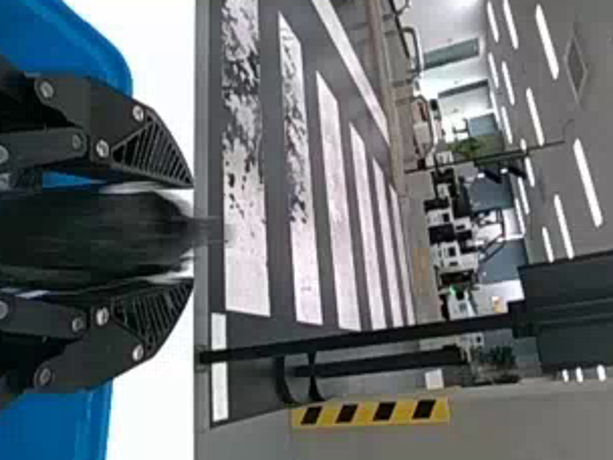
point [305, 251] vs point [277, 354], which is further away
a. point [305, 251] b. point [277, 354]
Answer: a
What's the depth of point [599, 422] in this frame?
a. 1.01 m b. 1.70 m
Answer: b
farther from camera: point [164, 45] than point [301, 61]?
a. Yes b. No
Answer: b
